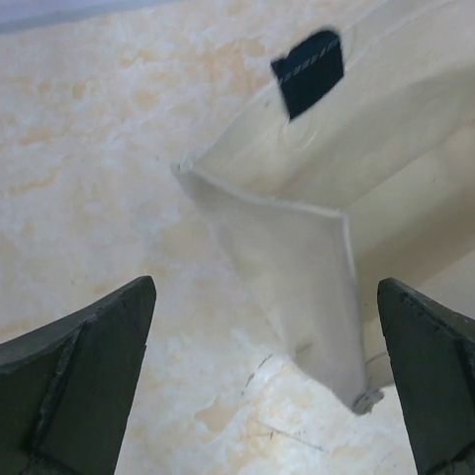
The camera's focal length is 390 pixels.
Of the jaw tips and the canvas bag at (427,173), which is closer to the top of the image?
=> the canvas bag at (427,173)
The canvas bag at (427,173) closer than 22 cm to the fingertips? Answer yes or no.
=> no
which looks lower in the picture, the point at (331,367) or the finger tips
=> the point at (331,367)
